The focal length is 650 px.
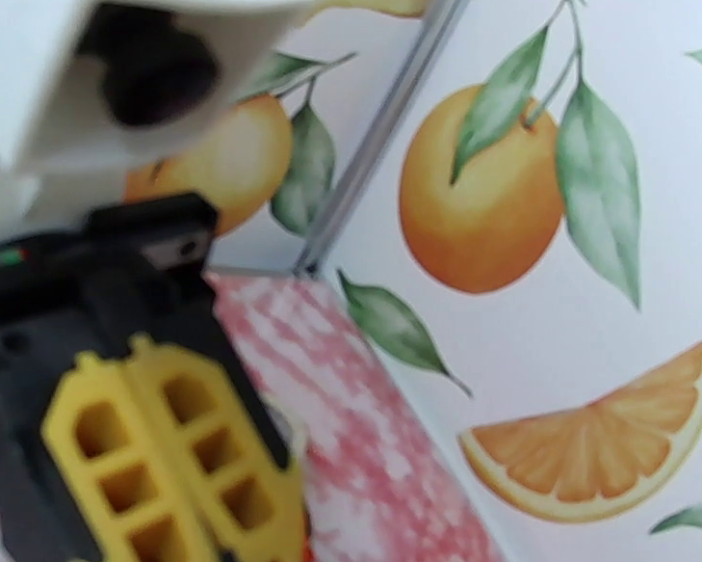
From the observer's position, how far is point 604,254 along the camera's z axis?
0.679m

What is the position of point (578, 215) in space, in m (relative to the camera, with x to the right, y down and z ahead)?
(0.267, -0.077, 0.706)

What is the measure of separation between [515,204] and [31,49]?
74.8 cm

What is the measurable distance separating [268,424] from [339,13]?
29.79 inches

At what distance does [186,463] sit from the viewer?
0.112m

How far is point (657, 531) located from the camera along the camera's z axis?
0.584 meters

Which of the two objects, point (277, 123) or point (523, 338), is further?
point (277, 123)

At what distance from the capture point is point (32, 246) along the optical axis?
5.05 inches

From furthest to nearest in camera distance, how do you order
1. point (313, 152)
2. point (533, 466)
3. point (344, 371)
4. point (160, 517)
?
point (313, 152) → point (344, 371) → point (533, 466) → point (160, 517)

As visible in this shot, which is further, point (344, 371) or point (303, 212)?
point (303, 212)

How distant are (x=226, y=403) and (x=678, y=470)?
2.015 ft

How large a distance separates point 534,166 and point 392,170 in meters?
0.247

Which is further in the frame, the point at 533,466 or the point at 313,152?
the point at 313,152

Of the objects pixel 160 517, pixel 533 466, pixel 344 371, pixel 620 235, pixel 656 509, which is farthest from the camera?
pixel 344 371

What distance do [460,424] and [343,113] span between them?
0.453 m

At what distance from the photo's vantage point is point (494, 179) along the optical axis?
2.622 ft

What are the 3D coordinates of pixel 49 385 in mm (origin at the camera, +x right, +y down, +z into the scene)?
(-53, 18, 105)

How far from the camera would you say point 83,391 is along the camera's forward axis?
0.107 metres

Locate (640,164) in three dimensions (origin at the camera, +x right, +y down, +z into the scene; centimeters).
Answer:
(32.9, -13.0, 64.6)

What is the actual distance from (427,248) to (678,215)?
0.368 metres

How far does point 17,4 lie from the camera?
71mm

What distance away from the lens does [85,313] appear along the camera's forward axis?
12.1 centimetres

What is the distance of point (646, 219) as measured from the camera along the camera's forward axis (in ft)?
2.099
